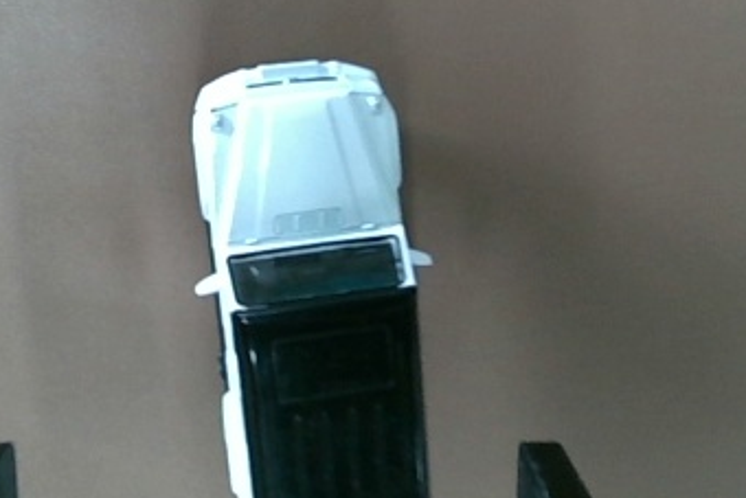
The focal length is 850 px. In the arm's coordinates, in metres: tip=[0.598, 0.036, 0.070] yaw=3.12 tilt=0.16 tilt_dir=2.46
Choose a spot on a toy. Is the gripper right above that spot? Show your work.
Toy: pixel (310, 349)
Going straight down, the gripper lands at: (262, 394)
Gap right in the image ≈ 0.011 m
Gap up in the image ≈ 0.010 m
Image right, in the arm's axes = (cos(yaw), sin(yaw)) = (cos(3.12), sin(3.12)) = (-1.000, 0.022)
Image up, in the arm's axes = (-sin(yaw), cos(yaw)) = (-0.022, -1.000)
Move = gap right × image right + gap up × image up = 0.011 × (-1.000, 0.022) + 0.010 × (-0.022, -1.000) = (-0.011, -0.010) m
Goal = tip + move = (0.598, 0.036) + (-0.011, -0.010) = (0.587, 0.026) m
Distance to move = √((-0.011)² + (-0.010)²) = 0.015 m
Lined up (within 0.02 m)? 0.015 < 0.02, so yes
